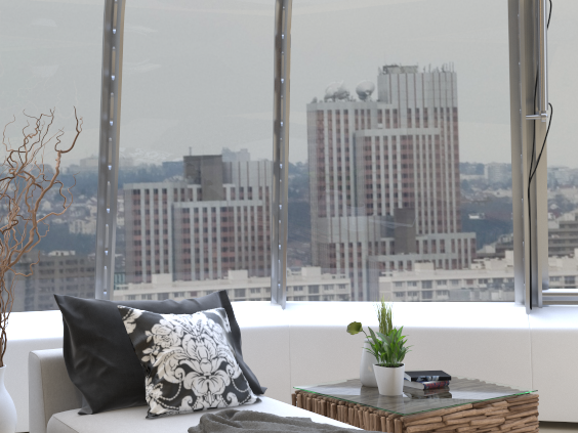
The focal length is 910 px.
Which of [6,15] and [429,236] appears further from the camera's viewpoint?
[429,236]

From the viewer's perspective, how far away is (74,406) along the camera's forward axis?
15.1 ft

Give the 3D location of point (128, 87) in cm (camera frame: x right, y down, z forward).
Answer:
(-106, -85, 592)

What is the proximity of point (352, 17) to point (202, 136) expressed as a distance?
128 centimetres

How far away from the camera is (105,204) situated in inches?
239

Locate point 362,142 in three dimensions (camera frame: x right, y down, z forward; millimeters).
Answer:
(498, -508, 6304)

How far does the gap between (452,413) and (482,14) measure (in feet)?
8.69

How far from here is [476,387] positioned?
5059 millimetres

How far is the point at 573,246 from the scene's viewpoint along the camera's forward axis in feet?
20.5

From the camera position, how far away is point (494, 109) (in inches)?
239

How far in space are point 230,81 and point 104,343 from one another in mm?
2349

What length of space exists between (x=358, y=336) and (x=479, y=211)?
3.88 ft

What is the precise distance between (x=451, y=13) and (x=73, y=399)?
3389 mm

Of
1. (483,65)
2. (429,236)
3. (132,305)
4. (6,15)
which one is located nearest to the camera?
(132,305)

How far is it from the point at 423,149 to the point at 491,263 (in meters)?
0.91

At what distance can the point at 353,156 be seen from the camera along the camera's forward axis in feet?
20.8

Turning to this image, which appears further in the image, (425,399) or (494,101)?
(494,101)

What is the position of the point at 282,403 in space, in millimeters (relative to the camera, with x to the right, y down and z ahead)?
(-37, 927, 4551)

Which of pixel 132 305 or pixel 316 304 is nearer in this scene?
pixel 132 305

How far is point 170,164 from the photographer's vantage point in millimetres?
6171

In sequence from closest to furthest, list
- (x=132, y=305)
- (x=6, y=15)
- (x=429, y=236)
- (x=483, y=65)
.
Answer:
(x=132, y=305) → (x=6, y=15) → (x=483, y=65) → (x=429, y=236)

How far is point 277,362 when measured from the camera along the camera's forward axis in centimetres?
618

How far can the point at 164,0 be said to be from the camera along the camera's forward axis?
581cm
